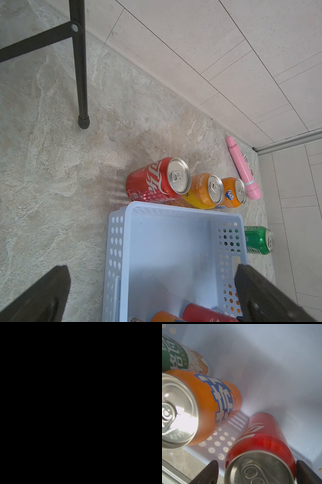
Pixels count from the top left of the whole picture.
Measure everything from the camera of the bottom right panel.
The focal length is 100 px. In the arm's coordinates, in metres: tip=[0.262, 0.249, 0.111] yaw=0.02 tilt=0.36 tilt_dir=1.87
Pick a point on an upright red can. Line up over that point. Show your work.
Upright red can: pixel (262, 441)
Spot straight below the gripper: (257, 465)
Gap right in the image ≈ 0.006 m
Gap up in the image ≈ 0.027 m
Image right, in the arm's axes = (cos(yaw), sin(yaw)) = (cos(0.02), sin(0.02)) = (1.000, 0.020)
Image up, in the arm's axes = (-sin(yaw), cos(yaw)) = (-0.020, 1.000)
Move = gap right * image right + gap up * image up = 0.006 * (1.000, 0.020) + 0.027 * (-0.020, 1.000) = (0.005, 0.027) m
New position = tip + move = (0.262, 0.249) + (0.005, 0.027) = (0.267, 0.276) m
Distance to move = sqrt(0.005^2 + 0.027^2) = 0.027 m
Lined up before the move (within 0.02 m)? 0.027 >= 0.02, so no
